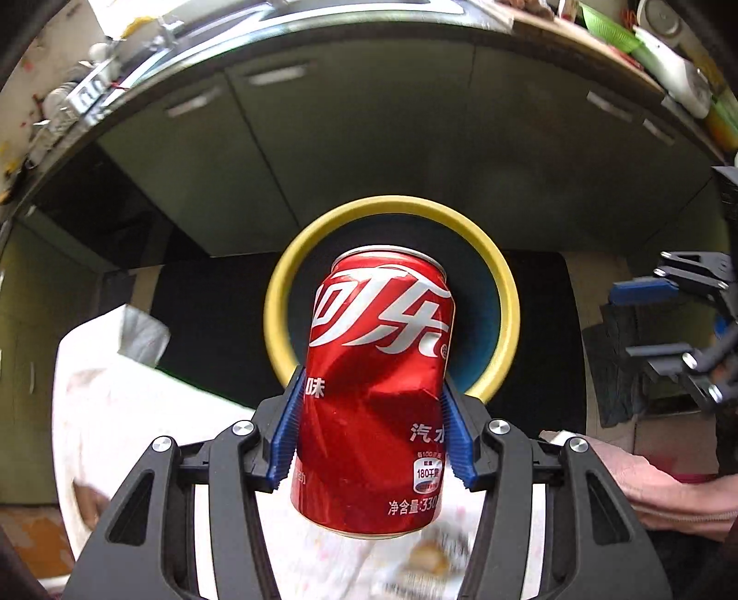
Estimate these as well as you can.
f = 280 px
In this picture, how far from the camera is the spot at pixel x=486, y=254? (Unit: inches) 10.2 in
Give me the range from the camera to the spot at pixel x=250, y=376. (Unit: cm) 87.2 cm
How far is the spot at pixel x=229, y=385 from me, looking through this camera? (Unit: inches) 34.3 in
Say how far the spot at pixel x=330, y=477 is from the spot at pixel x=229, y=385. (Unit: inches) 37.0 in
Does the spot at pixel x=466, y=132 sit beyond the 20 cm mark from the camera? Yes
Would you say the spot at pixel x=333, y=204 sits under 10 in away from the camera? No
